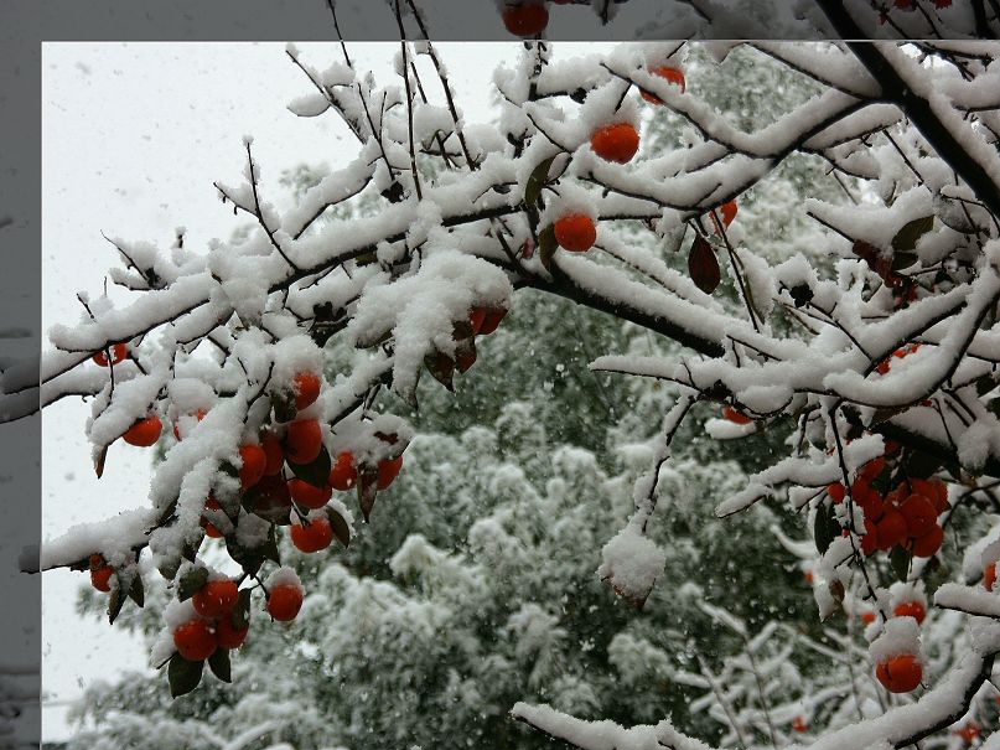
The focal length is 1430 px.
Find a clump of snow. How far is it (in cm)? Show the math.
Position in the image: (632, 563)
Endpoints: (625, 528), (640, 599)
Size in the image = sqrt((640 - 625)**2 + (599 - 528)**2) = 73 px
Actual size ~ 7.7 cm
Distance = focal length * actual size / size in the image = 1430 * 7.7 / 73 = 150.8 cm
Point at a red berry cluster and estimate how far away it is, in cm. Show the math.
Position in the image: (896, 510)
Endpoints: (830, 484), (943, 533)
Size in the image = sqrt((943 - 830)**2 + (533 - 484)**2) = 123 px
Actual size ~ 15.6 cm
Distance = focal length * actual size / size in the image = 1430 * 15.6 / 123 = 181.4 cm
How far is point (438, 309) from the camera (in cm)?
132.5
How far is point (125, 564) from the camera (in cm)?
142.0
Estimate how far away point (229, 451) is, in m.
1.319
